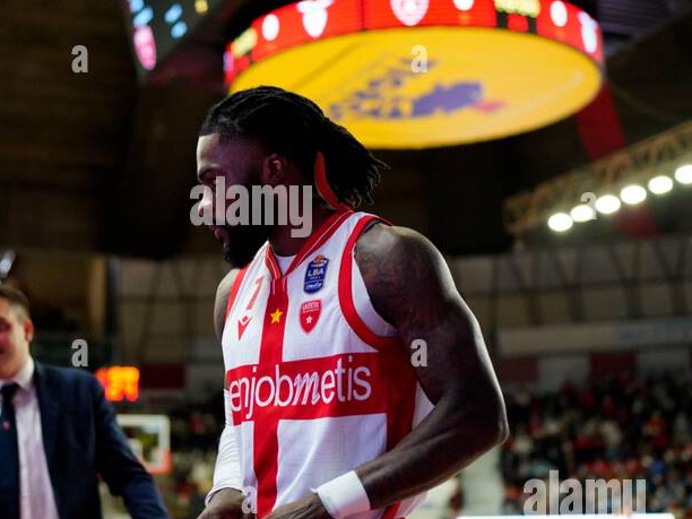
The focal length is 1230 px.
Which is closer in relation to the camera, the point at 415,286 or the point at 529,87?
the point at 415,286

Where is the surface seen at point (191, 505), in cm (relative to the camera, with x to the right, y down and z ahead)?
(-274, 438, 2166)

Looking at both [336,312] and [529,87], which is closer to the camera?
[336,312]

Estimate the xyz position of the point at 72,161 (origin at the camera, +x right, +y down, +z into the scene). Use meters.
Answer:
(-4.83, -1.74, 21.41)

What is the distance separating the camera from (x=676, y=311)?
26.2m

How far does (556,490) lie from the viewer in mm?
21913

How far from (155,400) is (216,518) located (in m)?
24.2

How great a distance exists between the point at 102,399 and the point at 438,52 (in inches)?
202

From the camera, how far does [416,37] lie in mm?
8462

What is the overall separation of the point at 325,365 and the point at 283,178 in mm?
401

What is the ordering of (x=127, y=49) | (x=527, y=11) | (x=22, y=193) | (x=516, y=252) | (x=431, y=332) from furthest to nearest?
1. (x=516, y=252)
2. (x=22, y=193)
3. (x=127, y=49)
4. (x=527, y=11)
5. (x=431, y=332)

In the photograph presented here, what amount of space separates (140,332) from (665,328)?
11063 millimetres

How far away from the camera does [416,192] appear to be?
24.1 m

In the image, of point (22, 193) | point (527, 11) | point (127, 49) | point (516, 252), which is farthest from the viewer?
point (516, 252)

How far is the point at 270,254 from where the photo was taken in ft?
8.29

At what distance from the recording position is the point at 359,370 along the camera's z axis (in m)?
2.28

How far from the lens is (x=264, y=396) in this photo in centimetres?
237

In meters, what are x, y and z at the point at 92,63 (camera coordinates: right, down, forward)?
(-3.90, -3.01, 18.65)

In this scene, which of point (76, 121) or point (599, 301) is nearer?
point (76, 121)

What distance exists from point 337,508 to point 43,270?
24.9 m

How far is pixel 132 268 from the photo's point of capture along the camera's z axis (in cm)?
2639

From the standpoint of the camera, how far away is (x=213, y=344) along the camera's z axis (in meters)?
26.9

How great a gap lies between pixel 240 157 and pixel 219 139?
0.06 metres
